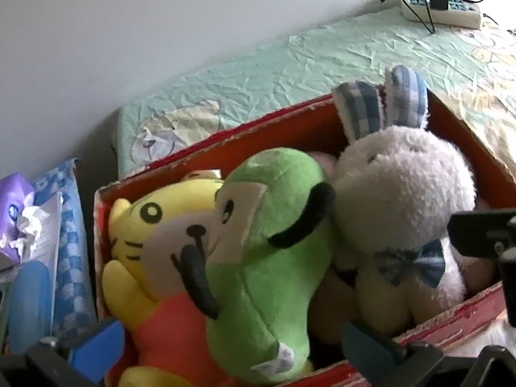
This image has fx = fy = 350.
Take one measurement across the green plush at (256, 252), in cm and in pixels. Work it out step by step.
Real span ≈ 12.1 cm
Edge pixels: (229, 374), (281, 148)
Span in the image = √((281 - 229)² + (374 - 148)²) = 232 px
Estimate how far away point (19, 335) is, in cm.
36.1
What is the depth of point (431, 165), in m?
0.145
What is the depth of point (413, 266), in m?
0.168
